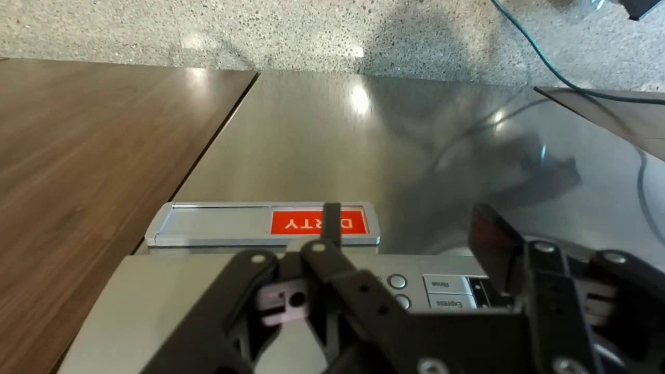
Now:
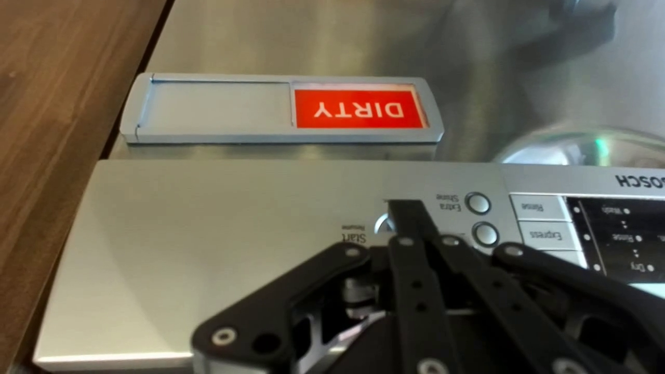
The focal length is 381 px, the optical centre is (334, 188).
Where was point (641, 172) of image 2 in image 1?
hidden
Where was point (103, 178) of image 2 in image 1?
[127, 267]
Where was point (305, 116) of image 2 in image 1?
[278, 228]
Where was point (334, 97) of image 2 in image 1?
[302, 215]
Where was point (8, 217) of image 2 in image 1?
[53, 299]
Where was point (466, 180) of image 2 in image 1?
[390, 266]
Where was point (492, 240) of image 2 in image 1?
[406, 306]
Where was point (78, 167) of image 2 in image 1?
[109, 266]
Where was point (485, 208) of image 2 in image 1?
[402, 284]
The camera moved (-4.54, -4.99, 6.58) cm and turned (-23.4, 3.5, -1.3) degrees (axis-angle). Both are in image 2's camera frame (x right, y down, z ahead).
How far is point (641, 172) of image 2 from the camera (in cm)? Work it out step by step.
Same point in image 1: hidden, so can't triangulate
Estimated depth ≈ 21.1 cm
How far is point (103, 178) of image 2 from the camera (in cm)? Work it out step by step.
Same point in image 1: (127, 267)
Lens distortion: small
Corrected for the turn = (127, 267) rotated by (23.4, -3.5, 1.3) degrees = (95, 104)
Parallax in y = 104 - 178 = -74 px
Pixels from centre = 104 - 188 = -84 px
Depth = (focal length · move down - pixels from centre · move ahead) / parallax = (381 · (-4.99) - (-84) · 6.58) / (-74) = (-1901.19 - (-552.72)) / (-74) = -1348.47 / (-74) = 18.2 cm
